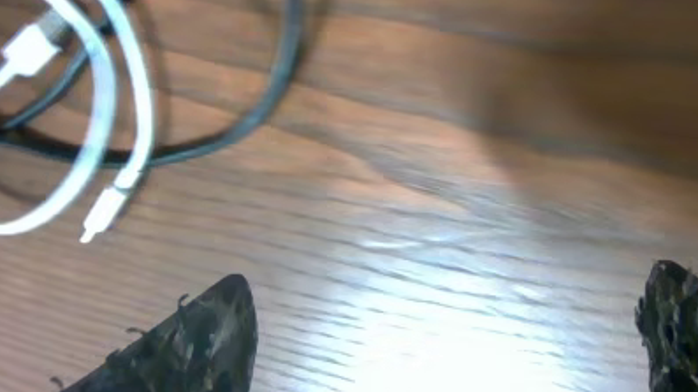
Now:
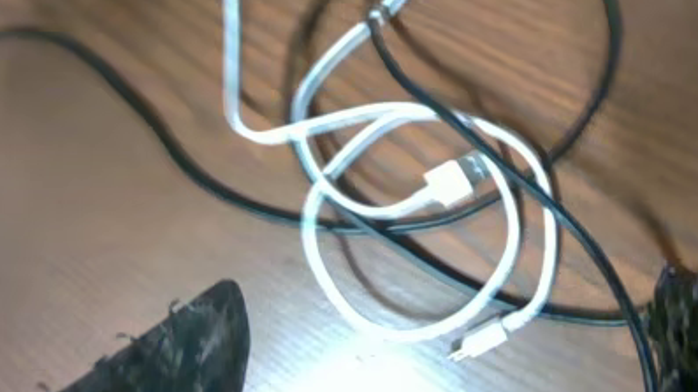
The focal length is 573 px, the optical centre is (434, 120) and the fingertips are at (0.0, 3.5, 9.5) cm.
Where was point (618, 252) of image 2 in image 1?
[224, 57]
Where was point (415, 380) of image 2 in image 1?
[67, 274]
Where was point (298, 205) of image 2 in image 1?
out of view
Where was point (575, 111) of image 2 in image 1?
out of view
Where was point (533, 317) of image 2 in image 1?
[148, 165]
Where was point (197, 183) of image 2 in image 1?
out of view
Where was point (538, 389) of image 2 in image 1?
[193, 243]
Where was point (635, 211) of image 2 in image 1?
[228, 3]
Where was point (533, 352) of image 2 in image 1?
[173, 204]
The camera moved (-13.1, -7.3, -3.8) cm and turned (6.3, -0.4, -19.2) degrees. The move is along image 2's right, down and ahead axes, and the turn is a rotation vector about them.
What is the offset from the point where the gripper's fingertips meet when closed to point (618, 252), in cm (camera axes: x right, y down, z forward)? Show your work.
Same point in image 1: (224, 57)
Lens distortion: small
With the camera's turn undone = (224, 57) rotated by (-6.3, 0.4, 19.2) degrees = (253, 55)
Shift in x = 253 - 618 = -365 px
Pixels from centre = 253 - 434 = -181 px
Depth = (focal length × move right - pixels from centre × move ahead) / shift = (573 × (-13.1) - (-181) × (-3.8)) / (-365) = (-7506.3 - 687.8) / (-365) = -8194.1 / (-365) = 22.4 cm
Right of the camera = (x - centre x) × depth / focal length = (618 - 434) × 22.4 / 573 = 7.2 cm
Down from the camera = (y - centre y) × depth / focal length = (252 - 120) × 22.4 / 573 = 5.2 cm
Offset = (right, down, depth) - fingertips = (7.2, 5.2, 22.4) - (0.0, 3.5, 9.5) = (7.2, 1.7, 12.9) cm
Between the fingers? no
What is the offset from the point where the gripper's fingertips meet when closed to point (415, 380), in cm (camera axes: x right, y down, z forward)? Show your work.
Same point in image 1: (67, 274)
Lens distortion: small
With the camera's turn undone = (67, 274) rotated by (-6.3, 0.4, 19.2) degrees = (23, 208)
Shift in x = 23 - 415 = -392 px
Pixels from centre = 23 - 434 = -411 px
Depth = (focal length × move right - pixels from centre × move ahead) / shift = (573 × (-13.1) - (-411) × (-3.8)) / (-392) = (-7506.3 - 1561.8) / (-392) = -9068.1 / (-392) = 23.1 cm
Right of the camera = (x - centre x) × depth / focal length = (415 - 434) × 23.1 / 573 = -0.8 cm
Down from the camera = (y - centre y) × depth / focal length = (380 - 120) × 23.1 / 573 = 10.5 cm
Offset = (right, down, depth) - fingertips = (-0.8, 10.5, 23.1) - (0.0, 3.5, 9.5) = (-0.8, 7.0, 13.6) cm
Between the fingers? no
